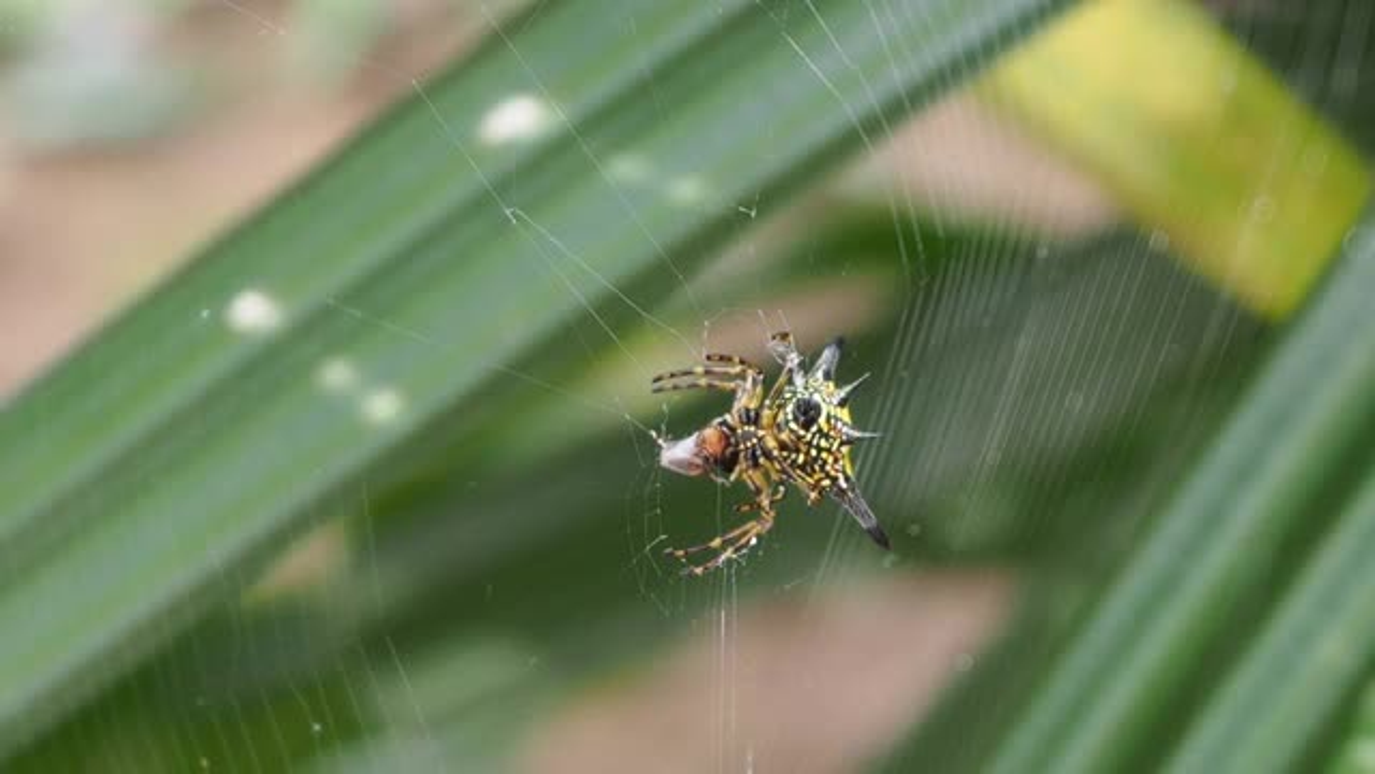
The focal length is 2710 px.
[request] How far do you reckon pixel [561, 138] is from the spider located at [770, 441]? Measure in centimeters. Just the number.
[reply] 3.5
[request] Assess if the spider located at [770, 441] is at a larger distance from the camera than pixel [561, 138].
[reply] yes
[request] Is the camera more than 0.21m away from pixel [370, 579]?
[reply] no
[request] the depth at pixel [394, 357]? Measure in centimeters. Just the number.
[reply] 9.5
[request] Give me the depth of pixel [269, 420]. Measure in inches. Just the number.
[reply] 3.7
